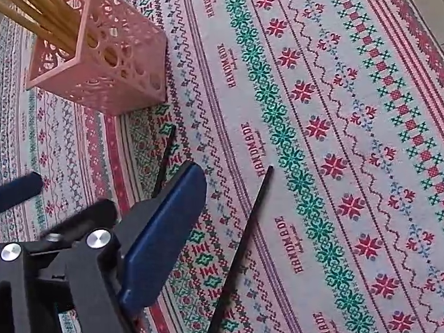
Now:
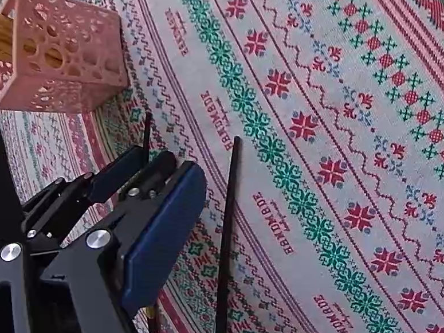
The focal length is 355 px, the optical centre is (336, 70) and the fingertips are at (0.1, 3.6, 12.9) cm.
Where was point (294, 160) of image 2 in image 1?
[319, 193]
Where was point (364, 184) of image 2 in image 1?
[377, 220]
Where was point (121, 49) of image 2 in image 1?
[164, 67]
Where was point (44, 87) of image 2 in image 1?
[93, 81]
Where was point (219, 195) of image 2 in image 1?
[241, 215]
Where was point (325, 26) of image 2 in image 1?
[366, 89]
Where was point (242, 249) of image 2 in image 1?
[253, 264]
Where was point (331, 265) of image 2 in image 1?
[336, 286]
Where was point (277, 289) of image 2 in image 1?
[279, 304]
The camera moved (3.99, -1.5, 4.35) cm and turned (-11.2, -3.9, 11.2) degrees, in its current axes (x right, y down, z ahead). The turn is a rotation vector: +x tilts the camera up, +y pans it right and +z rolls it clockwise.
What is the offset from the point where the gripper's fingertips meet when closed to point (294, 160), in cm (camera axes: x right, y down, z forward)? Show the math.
Same point in image 1: (319, 193)
Lens distortion: small
Without the rotation = (319, 193) rotated by (11.2, 3.9, -11.2) degrees = (360, 118)
Parallax in x = 360 - 294 = 66 px
Pixels from centre = 360 - 336 = 24 px
Depth = (focal length * move right - pixels from centre * move ahead) / parallax = (355 * 3.99 - 24 * 4.35) / 66 = (1416.45 - 104.4) / 66 = 1312.05 / 66 = 19.9 cm
Right of the camera = (x - centre x) * depth / focal length = (294 - 336) * 19.9 / 355 = -2.4 cm
Down from the camera = (y - centre y) * depth / focal length = (160 - 70) * 19.9 / 355 = 5.0 cm
From the fingertips = (right, down, depth) - fingertips = (-2.4, 5.0, 19.9) - (0.1, 3.6, 12.9) = (-2.5, 1.4, 7.0) cm
Would the fingertips close on that exact spot? no
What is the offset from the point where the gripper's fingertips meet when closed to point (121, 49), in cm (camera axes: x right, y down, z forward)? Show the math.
Same point in image 1: (164, 67)
Lens distortion: too large to triangulate
Estimated depth ~ 25.0 cm
Right of the camera ~ -17.5 cm
Down from the camera ~ -1.7 cm
From the fingertips = (right, down, depth) - fingertips = (-17.5, -1.7, 25.0) - (0.1, 3.6, 12.9) = (-17.6, -5.3, 12.1) cm
Would the fingertips close on that exact spot? no
